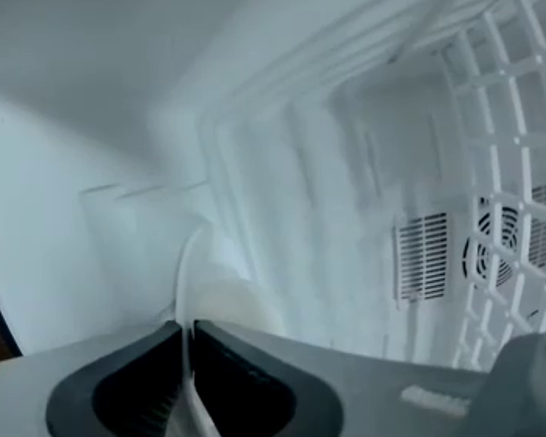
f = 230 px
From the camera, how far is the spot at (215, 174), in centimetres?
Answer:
19.9 cm, roughly.
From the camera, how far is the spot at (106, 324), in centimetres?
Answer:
7.4 cm, roughly.
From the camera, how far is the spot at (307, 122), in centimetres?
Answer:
20.4 cm, roughly.
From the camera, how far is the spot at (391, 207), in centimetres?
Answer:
21.8 cm, roughly.
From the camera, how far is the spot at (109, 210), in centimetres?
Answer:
8.3 cm, roughly.
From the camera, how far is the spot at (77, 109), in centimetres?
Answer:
6.5 cm, roughly.
